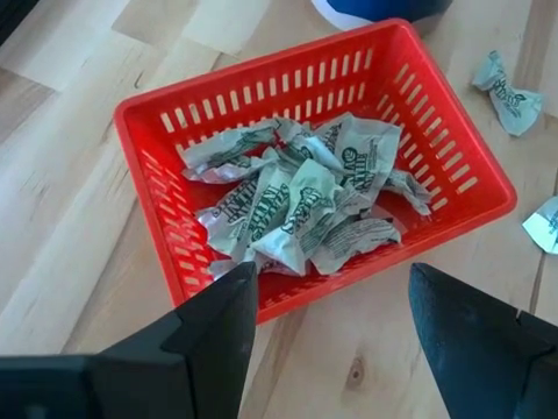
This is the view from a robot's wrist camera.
Distance from the spot at pixel (145, 146) to the red basket seen at (158, 191) (m)? Answer in a sentence.
Answer:
From the red basket seen at (158, 191) to the spot at pixel (145, 146) it is 0.025 metres.
Distance from the spot at pixel (84, 169) to the spot at pixel (136, 272) (m)? Answer in a sentence.
Answer:
From the spot at pixel (136, 272) to the spot at pixel (84, 169) it is 0.070 metres.
Distance from the spot at pixel (421, 276) to the spot at pixel (52, 189) (m)? Answer in a sentence.
Answer:
From the spot at pixel (52, 189) to the spot at pixel (421, 276) it is 0.208 metres.
Distance from the spot at pixel (107, 328) to the spot at pixel (259, 25) (m)? Answer in a sentence.
Answer:
From the spot at pixel (259, 25) to the spot at pixel (107, 328) it is 0.210 metres.
Depth reading at the red basket seen at (158, 191) (m)? Answer in a sentence.
Answer:
The red basket seen at (158, 191) has a depth from the camera of 0.172 metres.
